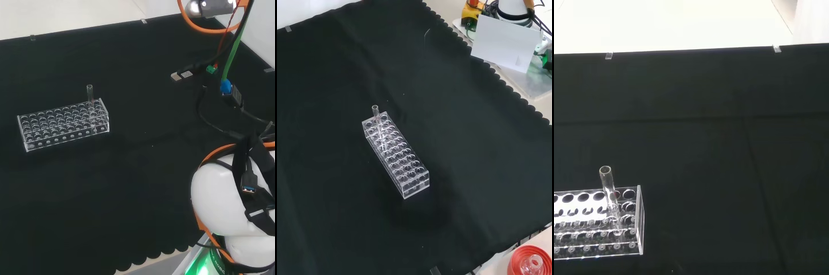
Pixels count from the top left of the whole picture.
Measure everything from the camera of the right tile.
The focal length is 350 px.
Could you work out the distance between the rack at pixel (x=569, y=224) and the test tube at pixel (x=609, y=192), in m?
roughly 0.091 meters

What is the distance between the camera and the test tube at pixel (x=609, y=192), in m?
roughly 0.511 meters

Which of the rack at pixel (x=569, y=224) and pixel (x=806, y=82) is at the front, depth-wise?
the rack at pixel (x=569, y=224)

Of pixel (x=728, y=75) and pixel (x=607, y=18), which lies nearer to the camera?
pixel (x=728, y=75)

Work out which of pixel (x=559, y=34) and pixel (x=822, y=151) is closer to the camera.
pixel (x=822, y=151)

Pixel (x=728, y=75) is how far from pixel (x=559, y=34), in m?
roughly 1.888 meters

Could you tell me how far apart pixel (x=822, y=151) and pixel (x=817, y=19) really are, in m?
roughly 0.938 meters

Given pixel (x=657, y=38) and pixel (x=817, y=19), return the one farther from the camera.
pixel (x=657, y=38)

